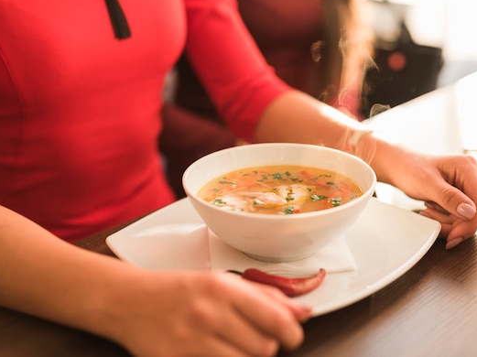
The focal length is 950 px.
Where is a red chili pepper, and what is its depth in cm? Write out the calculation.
Pixel: (286, 282)
Edges: (229, 271), (319, 284)
Size in the image = √((319 − 229)² + (284 − 271)²) = 91 px
Real size ≈ 7.0 cm
Depth = focal length × real size / size in the image = 950 × 7.0 / 91 = 73.1 cm
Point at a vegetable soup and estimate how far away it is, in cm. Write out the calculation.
Pixel: (280, 189)
Edges: (198, 193), (361, 189)
Size in the image = √((361 − 198)² + (193 − 189)²) = 163 px
Real size ≈ 14.1 cm
Depth = focal length × real size / size in the image = 950 × 14.1 / 163 = 82.2 cm
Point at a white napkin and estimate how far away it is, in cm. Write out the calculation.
Pixel: (304, 266)
Edges: (211, 257), (355, 263)
Size in the image = √((355 − 211)² + (263 − 257)²) = 144 px
Real size ≈ 11.7 cm
Depth = focal length × real size / size in the image = 950 × 11.7 / 144 = 77.2 cm
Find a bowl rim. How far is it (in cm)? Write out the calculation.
Pixel: (283, 217)
Edges: (182, 184), (376, 182)
Size in the image = √((376 − 182)² + (184 − 182)²) = 194 px
Real size ≈ 15.7 cm
Depth = focal length × real size / size in the image = 950 × 15.7 / 194 = 76.9 cm
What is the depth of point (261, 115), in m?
1.120
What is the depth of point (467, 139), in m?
1.071
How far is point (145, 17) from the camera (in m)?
1.057
